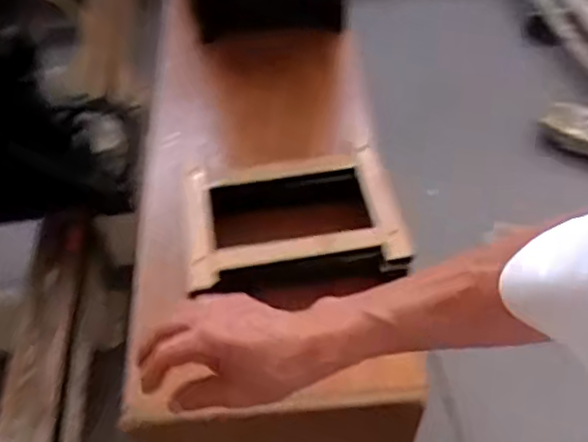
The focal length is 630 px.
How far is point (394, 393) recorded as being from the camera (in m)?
0.628

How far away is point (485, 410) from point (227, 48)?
1.043 meters

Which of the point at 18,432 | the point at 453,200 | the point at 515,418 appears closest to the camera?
the point at 18,432

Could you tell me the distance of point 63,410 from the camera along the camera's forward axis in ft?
4.584

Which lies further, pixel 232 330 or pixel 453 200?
pixel 453 200

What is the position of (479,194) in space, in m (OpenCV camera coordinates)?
(0.593, -0.085, 2.006)

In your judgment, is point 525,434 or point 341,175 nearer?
point 341,175

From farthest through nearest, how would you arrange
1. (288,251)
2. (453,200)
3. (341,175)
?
(453,200)
(341,175)
(288,251)

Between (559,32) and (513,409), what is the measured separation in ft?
4.997

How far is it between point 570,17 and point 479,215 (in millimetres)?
951

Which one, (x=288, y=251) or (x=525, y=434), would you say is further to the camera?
(x=525, y=434)

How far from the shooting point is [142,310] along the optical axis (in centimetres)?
72.2

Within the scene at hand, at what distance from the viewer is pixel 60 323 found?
1.466 m

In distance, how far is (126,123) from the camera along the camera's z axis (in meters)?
1.564

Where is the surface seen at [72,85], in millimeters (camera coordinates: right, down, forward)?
(-693, -423, 1962)

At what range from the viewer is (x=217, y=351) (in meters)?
0.455

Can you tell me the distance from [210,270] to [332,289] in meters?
0.136

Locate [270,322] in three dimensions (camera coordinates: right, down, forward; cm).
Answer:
(-1.8, 7.7, 47.3)

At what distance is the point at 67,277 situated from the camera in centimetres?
152.7

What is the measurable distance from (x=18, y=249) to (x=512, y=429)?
1.612m

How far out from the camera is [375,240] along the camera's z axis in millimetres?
684

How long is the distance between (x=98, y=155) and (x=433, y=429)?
1055 millimetres

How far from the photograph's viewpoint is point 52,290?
1478 millimetres
